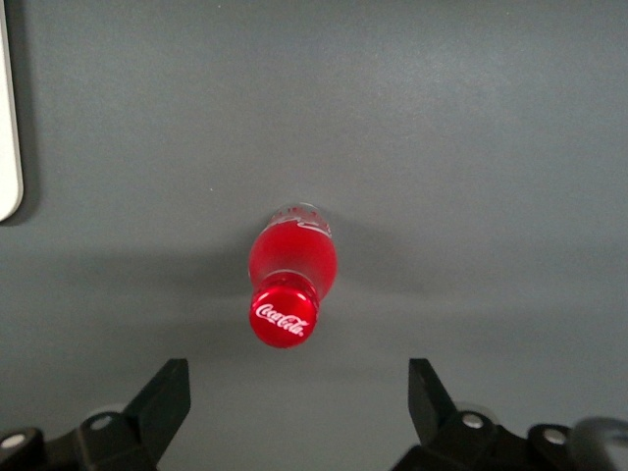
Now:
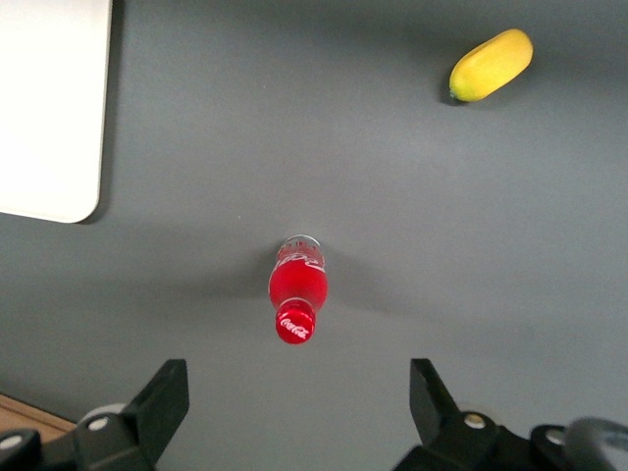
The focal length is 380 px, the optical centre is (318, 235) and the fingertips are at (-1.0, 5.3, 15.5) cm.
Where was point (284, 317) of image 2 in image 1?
[262, 301]
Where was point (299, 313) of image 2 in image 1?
[289, 292]
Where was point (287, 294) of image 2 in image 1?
[271, 266]
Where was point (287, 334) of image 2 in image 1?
[271, 329]
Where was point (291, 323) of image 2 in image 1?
[276, 311]
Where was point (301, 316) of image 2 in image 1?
[293, 297]
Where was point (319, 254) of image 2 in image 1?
[321, 220]
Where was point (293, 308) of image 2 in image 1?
[278, 284]
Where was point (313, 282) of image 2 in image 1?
[311, 248]
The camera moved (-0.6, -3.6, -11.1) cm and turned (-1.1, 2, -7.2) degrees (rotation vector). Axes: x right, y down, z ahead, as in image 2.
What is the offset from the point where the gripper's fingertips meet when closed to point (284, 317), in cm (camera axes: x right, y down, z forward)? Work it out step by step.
In image 1: (262, 301)
Lens distortion: small
Without the rotation = (262, 301) rotated by (1.1, -2, 7.2) degrees = (241, 286)
Shift in x = 241 - 284 = -43 px
Pixels from centre = 241 - 318 = -77 px
Depth = (focal length × move right - pixels from centre × move ahead) / shift = (380 × (-0.6) - (-77) × (-11.1)) / (-43) = (-228 - 854.7) / (-43) = -1082.7 / (-43) = 25.2 cm
Right of the camera = (x - centre x) × depth / focal length = (284 - 318) × 25.2 / 380 = -2.3 cm
Down from the camera = (y - centre y) × depth / focal length = (317 - 235) × 25.2 / 380 = 5.4 cm
From the fingertips = (right, down, depth) - fingertips = (-2.3, 5.4, 25.2) - (-1.0, 5.3, 15.5) = (-1.3, 0.1, 9.7) cm
Would closing now pinch that exact spot? no
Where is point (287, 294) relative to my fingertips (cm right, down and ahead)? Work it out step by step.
In image 1: (271, 266)
Lens distortion: small
Without the rotation = (271, 266) rotated by (1.1, -2, 7.2) degrees = (254, 252)
Shift in y = 252 - 294 = -42 px
Pixels from centre = 252 - 235 = 17 px
Depth = (focal length × move down - pixels from centre × move ahead) / shift = (380 × (-3.6) - 17 × (-11.1)) / (-42) = (-1368 - (-188.7)) / (-42) = -1179.3 / (-42) = 28.1 cm
Right of the camera = (x - centre x) × depth / focal length = (287 - 318) × 28.1 / 380 = -2.3 cm
Down from the camera = (y - centre y) × depth / focal length = (294 - 235) × 28.1 / 380 = 4.4 cm
From the fingertips = (right, down, depth) - fingertips = (-2.3, 4.4, 28.1) - (-1.0, 5.3, 15.5) = (-1.3, -0.9, 12.6) cm
Would closing now pinch that exact spot? no
